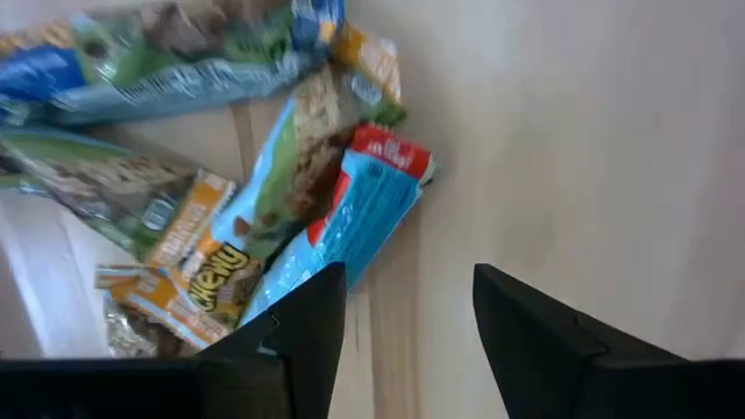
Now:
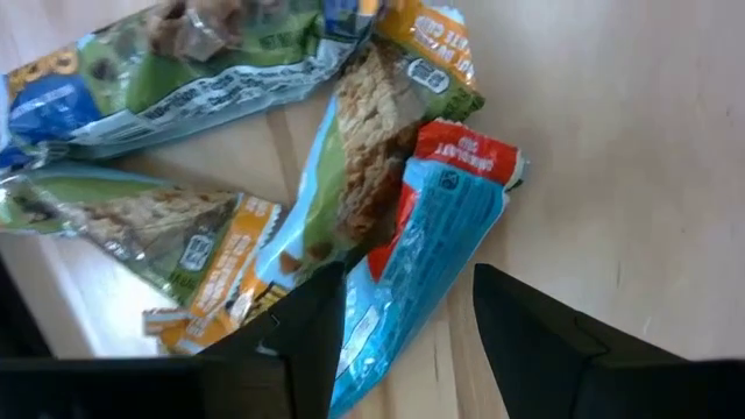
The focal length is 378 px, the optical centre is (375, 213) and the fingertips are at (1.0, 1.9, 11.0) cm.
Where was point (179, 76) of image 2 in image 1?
[164, 63]
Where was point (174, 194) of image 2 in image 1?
[141, 163]
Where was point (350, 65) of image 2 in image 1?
[308, 75]
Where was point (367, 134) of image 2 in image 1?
[315, 129]
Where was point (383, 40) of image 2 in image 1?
[334, 59]
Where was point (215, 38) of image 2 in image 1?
[200, 37]
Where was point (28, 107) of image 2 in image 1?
[14, 69]
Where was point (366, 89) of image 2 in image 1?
[318, 93]
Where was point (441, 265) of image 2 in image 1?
[365, 236]
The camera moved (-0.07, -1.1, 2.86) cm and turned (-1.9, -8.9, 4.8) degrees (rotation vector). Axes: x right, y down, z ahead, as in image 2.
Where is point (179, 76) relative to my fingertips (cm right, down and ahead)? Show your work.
In image 1: (164, 63)
Lens distortion: small
With the camera's turn undone = (164, 63) rotated by (1.9, 8.9, -4.8) degrees = (222, 75)
Shift in x = 222 - 179 = 43 px
Pixels from centre = 222 - 375 = -153 px
Depth = (focal length · move right - pixels from centre · move ahead) / shift = (378 · (-0.07) - (-153) · 2.86) / 43 = (-26.46 - (-437.58)) / 43 = 411.12 / 43 = 9.6 cm
Right of the camera = (x - centre x) · depth / focal length = (179 - 375) · 9.6 / 378 = -5.0 cm
Down from the camera = (y - centre y) · depth / focal length = (76 - 213) · 9.6 / 378 = -3.5 cm
Offset = (right, down, depth) - fingertips = (-5.0, -3.5, 9.6) - (1.0, 1.9, 11.0) = (-6.0, -5.4, -1.4) cm
Between the fingers? no
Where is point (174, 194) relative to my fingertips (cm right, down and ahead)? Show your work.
In image 1: (141, 163)
Lens distortion: small
With the camera's turn undone = (141, 163) rotated by (1.9, 8.9, -4.8) degrees = (211, 171)
Shift in x = 211 - 174 = 37 px
Pixels from centre = 211 - 375 = -164 px
Depth = (focal length · move right - pixels from centre · move ahead) / shift = (378 · (-0.07) - (-164) · 2.86) / 37 = (-26.46 - (-469.04)) / 37 = 442.58 / 37 = 12.0 cm
Right of the camera = (x - centre x) · depth / focal length = (174 - 375) · 12.0 / 378 = -6.4 cm
Down from the camera = (y - centre y) · depth / focal length = (194 - 213) · 12.0 / 378 = -0.6 cm
Offset = (right, down, depth) - fingertips = (-6.4, -0.6, 12.0) - (1.0, 1.9, 11.0) = (-7.4, -2.5, 1.0) cm
Between the fingers? no
